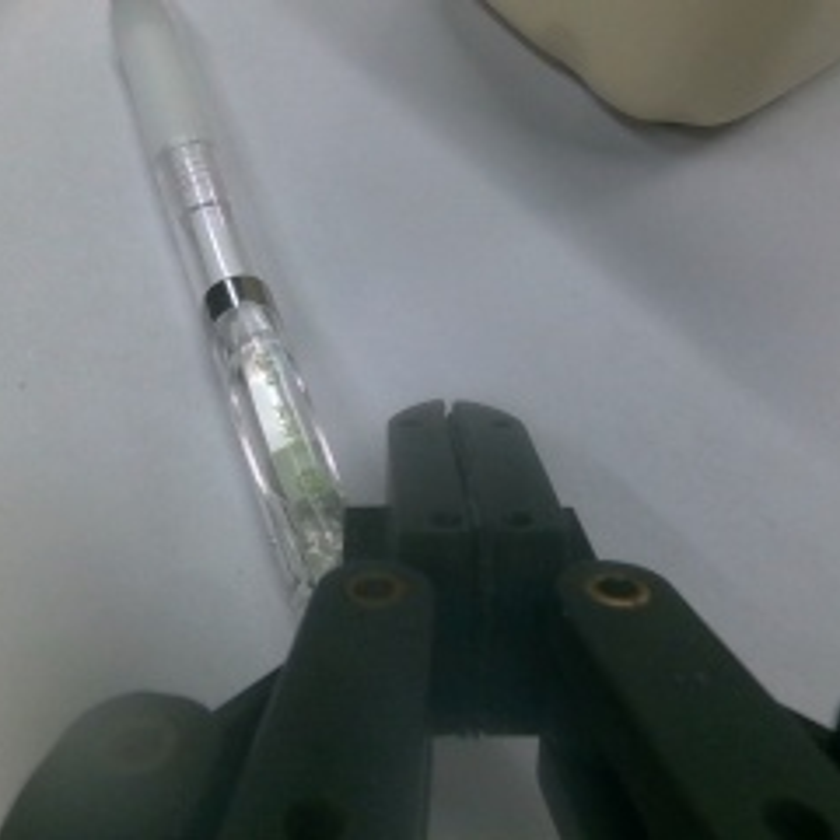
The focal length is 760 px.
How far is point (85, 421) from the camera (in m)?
0.117
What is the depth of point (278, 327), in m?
0.124
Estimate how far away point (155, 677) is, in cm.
10.3
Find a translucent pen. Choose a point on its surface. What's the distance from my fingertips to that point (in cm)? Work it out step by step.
Where the fingertips would meet: pixel (440, 463), depth ≈ 11.2 cm
Translucent pen: pixel (285, 449), depth ≈ 11.4 cm
Forward = object depth - fingertip depth = 11.4 - 11.2 = 0.2 cm
Right of the fingertips ≈ -2.3 cm
Down from the fingertips ≈ -0.2 cm
Distance = sqrt(forward^2 + right^2 + down^2) = sqrt(0.2^2 + (-2.3)^2 + (-0.2)^2) = 2.3 cm
